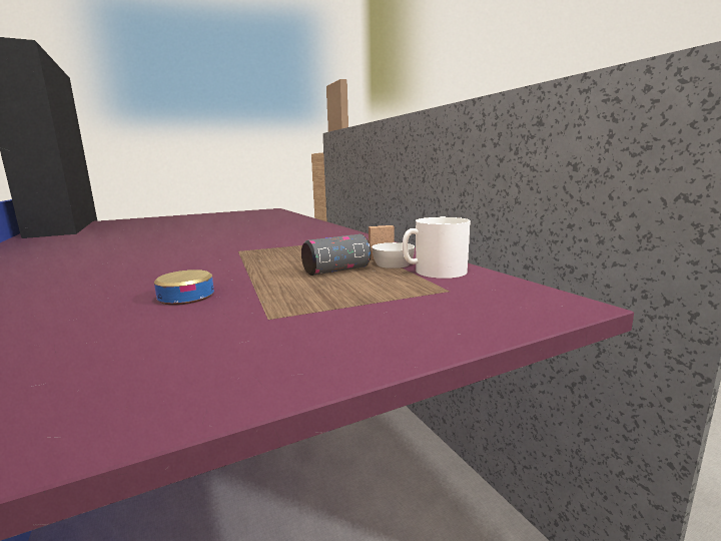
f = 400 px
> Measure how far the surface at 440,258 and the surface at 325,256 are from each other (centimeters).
20.4 cm
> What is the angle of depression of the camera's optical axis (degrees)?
15°
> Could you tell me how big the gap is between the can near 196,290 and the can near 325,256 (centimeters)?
17.1 cm
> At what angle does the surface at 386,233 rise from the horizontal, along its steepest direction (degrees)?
90°
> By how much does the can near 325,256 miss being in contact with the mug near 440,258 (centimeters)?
6.8 cm
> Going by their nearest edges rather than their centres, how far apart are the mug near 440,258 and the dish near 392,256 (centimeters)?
1.6 cm
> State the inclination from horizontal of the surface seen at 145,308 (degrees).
0°
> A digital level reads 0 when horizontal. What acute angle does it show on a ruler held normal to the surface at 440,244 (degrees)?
1°
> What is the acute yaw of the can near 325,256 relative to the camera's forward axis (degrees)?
61°
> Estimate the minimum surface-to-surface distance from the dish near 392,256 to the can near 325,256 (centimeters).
1.5 cm
